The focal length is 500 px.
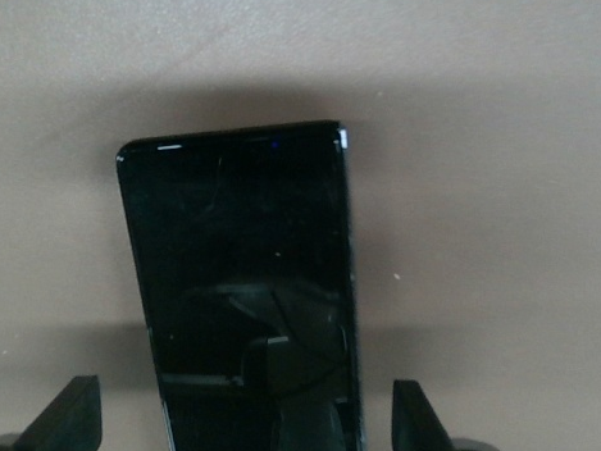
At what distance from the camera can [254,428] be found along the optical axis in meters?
0.17

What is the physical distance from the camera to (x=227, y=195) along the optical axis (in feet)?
0.49

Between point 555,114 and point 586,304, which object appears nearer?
point 555,114

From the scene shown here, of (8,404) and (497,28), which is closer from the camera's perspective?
(497,28)

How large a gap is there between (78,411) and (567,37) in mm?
182

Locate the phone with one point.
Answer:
[237, 273]

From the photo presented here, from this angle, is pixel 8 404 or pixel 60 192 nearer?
pixel 60 192

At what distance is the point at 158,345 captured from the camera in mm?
165

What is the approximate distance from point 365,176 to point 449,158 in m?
0.03

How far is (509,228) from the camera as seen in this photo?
17.3 cm

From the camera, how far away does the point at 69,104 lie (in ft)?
0.50

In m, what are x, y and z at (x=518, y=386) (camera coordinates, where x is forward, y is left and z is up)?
(0.192, -0.083, -0.061)

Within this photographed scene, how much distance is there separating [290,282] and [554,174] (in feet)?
0.31

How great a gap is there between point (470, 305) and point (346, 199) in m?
0.07

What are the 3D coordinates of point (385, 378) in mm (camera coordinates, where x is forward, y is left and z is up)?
(188, -32, -57)

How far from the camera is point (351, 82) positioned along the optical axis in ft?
0.51

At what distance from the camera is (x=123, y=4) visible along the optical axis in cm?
14.5

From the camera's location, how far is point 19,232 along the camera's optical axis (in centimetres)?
16.5
